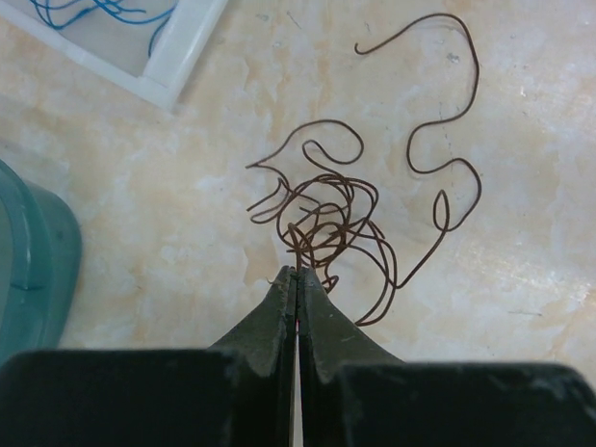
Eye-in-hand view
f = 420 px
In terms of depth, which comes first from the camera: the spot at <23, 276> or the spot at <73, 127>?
spot at <23, 276>

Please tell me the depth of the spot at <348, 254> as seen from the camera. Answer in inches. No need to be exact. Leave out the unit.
12

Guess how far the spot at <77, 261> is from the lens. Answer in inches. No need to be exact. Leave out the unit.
14

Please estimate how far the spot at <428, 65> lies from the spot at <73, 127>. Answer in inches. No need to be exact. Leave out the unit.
12

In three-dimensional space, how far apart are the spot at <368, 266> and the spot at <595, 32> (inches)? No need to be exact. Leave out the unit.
8

